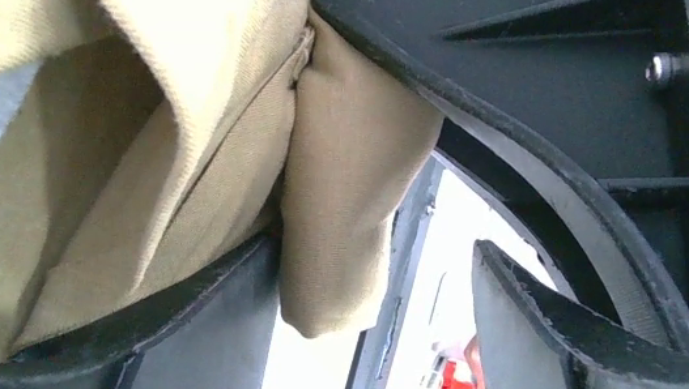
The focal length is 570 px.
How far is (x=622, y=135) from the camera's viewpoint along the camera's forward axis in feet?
0.336

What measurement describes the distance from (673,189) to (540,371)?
0.043 metres

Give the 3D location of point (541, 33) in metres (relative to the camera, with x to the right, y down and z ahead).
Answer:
(0.041, -0.033, 0.113)

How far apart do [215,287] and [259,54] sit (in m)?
0.045

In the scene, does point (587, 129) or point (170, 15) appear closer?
point (170, 15)

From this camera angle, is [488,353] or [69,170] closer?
[69,170]

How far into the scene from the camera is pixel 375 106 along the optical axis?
126mm

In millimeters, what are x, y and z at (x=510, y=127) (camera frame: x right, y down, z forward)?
(32, -13, 105)

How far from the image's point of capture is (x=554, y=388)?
0.068 m

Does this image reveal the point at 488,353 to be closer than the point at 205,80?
No

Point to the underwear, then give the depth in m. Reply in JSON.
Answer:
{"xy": [101, 125], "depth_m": 0.087}

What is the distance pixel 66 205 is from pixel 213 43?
0.108 ft

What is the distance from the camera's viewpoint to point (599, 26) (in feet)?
0.358

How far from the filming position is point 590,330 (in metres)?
0.082

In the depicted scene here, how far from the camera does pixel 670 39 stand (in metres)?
0.101

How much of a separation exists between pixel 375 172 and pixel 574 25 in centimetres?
5.3

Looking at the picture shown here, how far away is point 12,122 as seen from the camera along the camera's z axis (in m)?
0.072

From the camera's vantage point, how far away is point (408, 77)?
0.117 m
